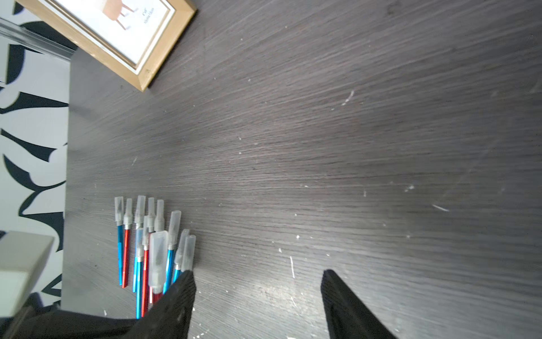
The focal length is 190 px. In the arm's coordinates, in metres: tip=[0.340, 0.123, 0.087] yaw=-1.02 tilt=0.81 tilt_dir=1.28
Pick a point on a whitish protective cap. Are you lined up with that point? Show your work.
Whitish protective cap: pixel (159, 237)
Spot straight below the gripper: (315, 245)
Offset right in the image ≈ -0.202 m
Offset up in the image ≈ -0.016 m (measured in the arm's xy plane; from this camera angle, the point appears above the landing spot)
Image right, in the arm's axes = (cos(yaw), sin(yaw)) = (cos(-1.02), sin(-1.02)) = (0.523, -0.852)
Image up, in the arm's axes = (-sin(yaw), cos(yaw)) = (0.852, 0.523)
Move = offset right · image right + offset up · image up = -0.202 · (0.523, -0.852) + (-0.016) · (0.852, 0.523) = (-0.119, 0.164) m
Target = tip + move = (0.340, 0.123) + (-0.119, 0.164) = (0.221, 0.287) m
Length of the move = √((-0.119)² + 0.164²) = 0.203 m
Lined up (within 0.02 m)? 0.203 ≥ 0.02, so no
